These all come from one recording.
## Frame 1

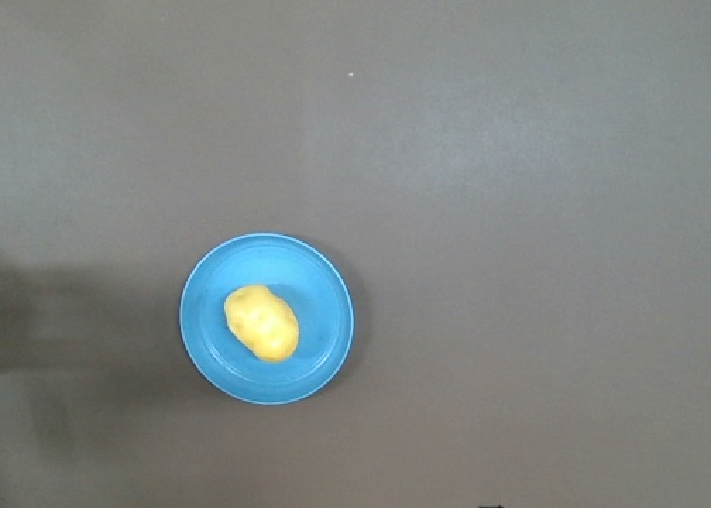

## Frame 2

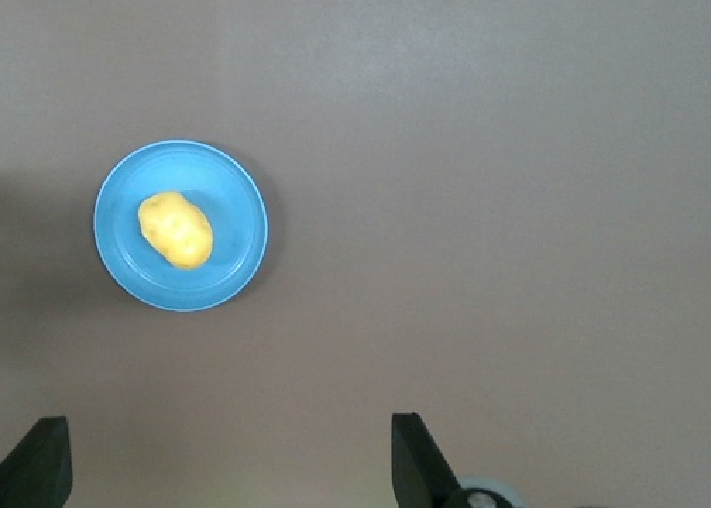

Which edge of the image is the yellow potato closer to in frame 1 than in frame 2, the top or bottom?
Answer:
bottom
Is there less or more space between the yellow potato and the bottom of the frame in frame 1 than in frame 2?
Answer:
less
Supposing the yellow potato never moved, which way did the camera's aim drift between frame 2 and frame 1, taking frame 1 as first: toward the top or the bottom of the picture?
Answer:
the bottom
